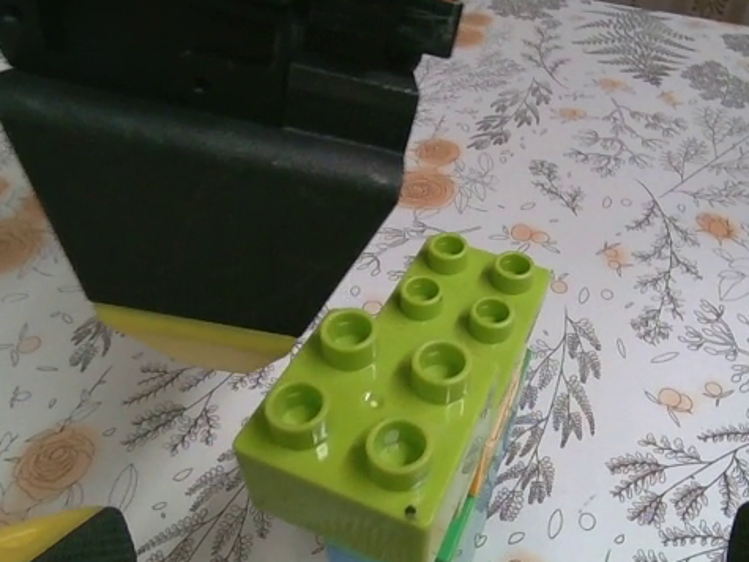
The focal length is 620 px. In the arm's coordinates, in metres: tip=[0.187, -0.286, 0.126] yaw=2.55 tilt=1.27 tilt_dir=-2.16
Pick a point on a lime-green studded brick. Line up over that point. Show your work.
Lime-green studded brick: pixel (409, 398)
Going straight down, the gripper lands at: (428, 533)
Offset right in the image ≈ -0.004 m
Offset up in the image ≈ 0.022 m
Image right, in the arm's axes = (cos(yaw), sin(yaw)) = (cos(2.55), sin(2.55)) = (-0.830, 0.558)
Image up, in the arm's axes = (-sin(yaw), cos(yaw)) = (-0.558, -0.830)
Move = offset right × image right + offset up × image up = -0.004 × (-0.830, 0.558) + 0.022 × (-0.558, -0.830) = (-0.009, -0.020) m
Goal = tip + move = (0.187, -0.286) + (-0.009, -0.020) = (0.178, -0.306) m
Distance to move = √((-0.009)² + (-0.020)²) = 0.022 m
Already lined up (within 0.02 m)? 0.022 ≥ 0.02, so no
